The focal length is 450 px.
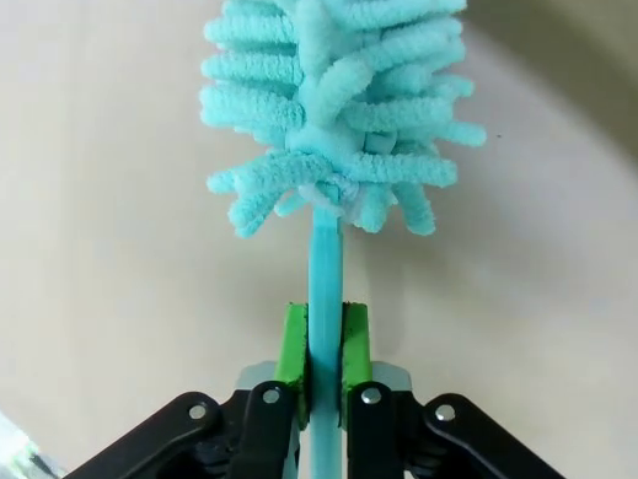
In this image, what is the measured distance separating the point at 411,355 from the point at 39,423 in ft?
0.958

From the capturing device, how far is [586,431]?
0.213 metres

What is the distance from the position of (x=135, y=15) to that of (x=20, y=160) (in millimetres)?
117

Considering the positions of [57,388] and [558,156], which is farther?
[57,388]

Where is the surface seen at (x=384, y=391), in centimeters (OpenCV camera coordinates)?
(1.6, 3.7, 10.2)

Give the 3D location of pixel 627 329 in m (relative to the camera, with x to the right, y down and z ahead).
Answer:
(0.165, 0.049, 0.195)

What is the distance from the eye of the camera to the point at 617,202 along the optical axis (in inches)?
7.11

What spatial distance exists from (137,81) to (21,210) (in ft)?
0.387

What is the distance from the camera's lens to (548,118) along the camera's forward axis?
0.177 meters

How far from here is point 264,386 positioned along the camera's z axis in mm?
102

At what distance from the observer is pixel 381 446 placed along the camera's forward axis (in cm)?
8.5

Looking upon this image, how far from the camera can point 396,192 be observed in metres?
0.121

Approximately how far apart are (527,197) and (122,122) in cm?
20.4

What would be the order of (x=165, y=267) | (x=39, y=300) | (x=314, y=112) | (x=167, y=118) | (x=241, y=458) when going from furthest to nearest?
1. (x=39, y=300)
2. (x=165, y=267)
3. (x=167, y=118)
4. (x=314, y=112)
5. (x=241, y=458)

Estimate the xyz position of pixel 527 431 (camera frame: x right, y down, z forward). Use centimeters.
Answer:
(11.9, 11.1, 21.9)

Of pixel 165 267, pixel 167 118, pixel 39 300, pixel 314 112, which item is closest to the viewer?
pixel 314 112

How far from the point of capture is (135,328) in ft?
0.792

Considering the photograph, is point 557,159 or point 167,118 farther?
point 167,118

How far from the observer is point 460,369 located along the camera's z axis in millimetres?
215

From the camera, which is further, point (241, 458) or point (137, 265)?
point (137, 265)

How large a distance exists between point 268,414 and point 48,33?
241mm

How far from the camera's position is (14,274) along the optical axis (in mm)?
250

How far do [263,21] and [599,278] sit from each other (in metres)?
0.193
